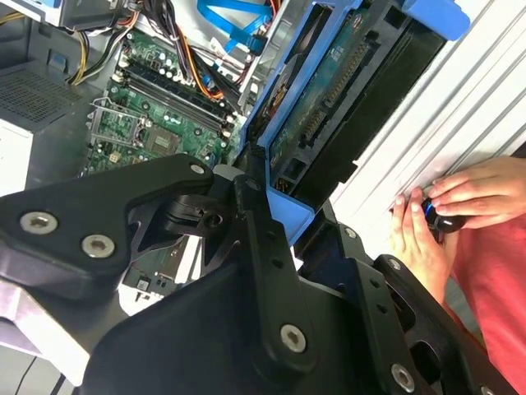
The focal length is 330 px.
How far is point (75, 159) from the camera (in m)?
0.446
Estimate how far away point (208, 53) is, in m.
0.355
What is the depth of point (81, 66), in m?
0.383
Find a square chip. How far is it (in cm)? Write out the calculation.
Location: (163, 143)
Edges: (148, 136), (177, 147)
Size in pixels = √((177 - 148)² + (147 - 136)²) = 31 px
Real size ≈ 4.2 cm
Depth = focal length × real size / size in pixels = 330 × 4.2 / 31 = 44.7 cm
